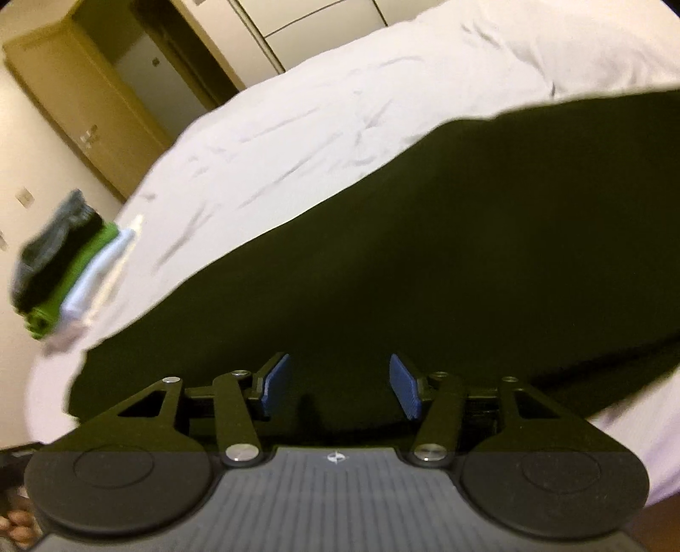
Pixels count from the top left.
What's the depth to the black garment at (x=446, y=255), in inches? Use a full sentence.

From the lens, the black garment at (x=446, y=255) is about 6.5 in away.

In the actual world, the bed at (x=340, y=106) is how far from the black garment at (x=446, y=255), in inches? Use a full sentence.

The 3D distance between the bed at (x=340, y=106) and the black garment at (x=446, y=255) comes to 18.7 in.

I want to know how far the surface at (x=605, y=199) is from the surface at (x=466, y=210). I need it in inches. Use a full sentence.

A straight line from the surface at (x=605, y=199) to the surface at (x=466, y=210) would be 3.8 in long.

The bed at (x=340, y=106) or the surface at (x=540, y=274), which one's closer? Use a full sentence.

In the depth comparison of the surface at (x=540, y=274) and the bed at (x=340, y=106), the closer one is the surface at (x=540, y=274).

